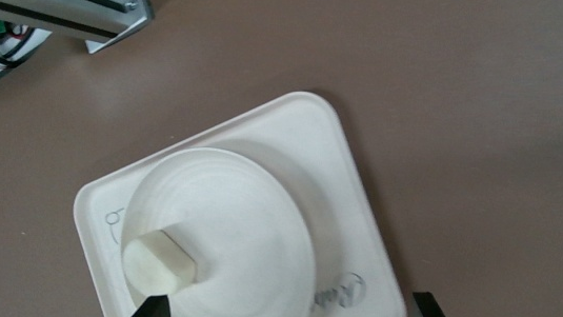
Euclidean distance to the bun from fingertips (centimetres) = 22.9
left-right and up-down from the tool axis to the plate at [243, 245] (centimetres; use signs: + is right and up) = [-5.5, -4.8]
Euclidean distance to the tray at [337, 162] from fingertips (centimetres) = 18.0
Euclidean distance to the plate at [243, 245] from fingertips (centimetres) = 21.3
